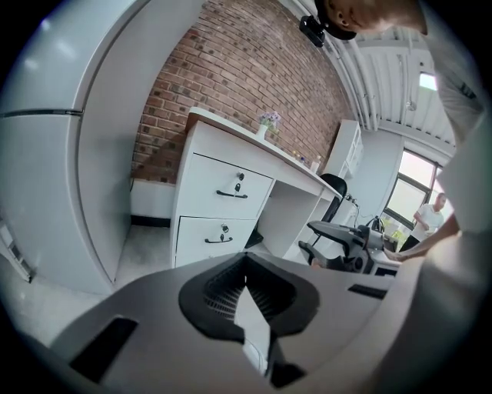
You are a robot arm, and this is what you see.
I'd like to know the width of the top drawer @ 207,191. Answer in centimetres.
17.6 cm

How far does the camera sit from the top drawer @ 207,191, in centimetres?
32.9 cm

